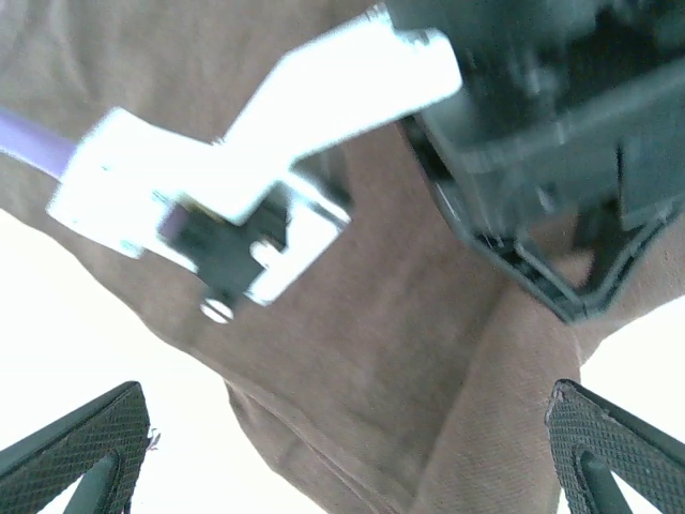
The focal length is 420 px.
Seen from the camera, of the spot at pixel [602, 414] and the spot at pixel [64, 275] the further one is the spot at pixel [64, 275].
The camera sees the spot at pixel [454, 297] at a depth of 214mm.
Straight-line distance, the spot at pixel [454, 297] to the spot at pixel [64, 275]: 281mm.
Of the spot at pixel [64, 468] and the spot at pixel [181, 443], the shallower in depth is the spot at pixel [64, 468].
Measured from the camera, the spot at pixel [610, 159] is 57mm away.
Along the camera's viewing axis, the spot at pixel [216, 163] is 82mm out.
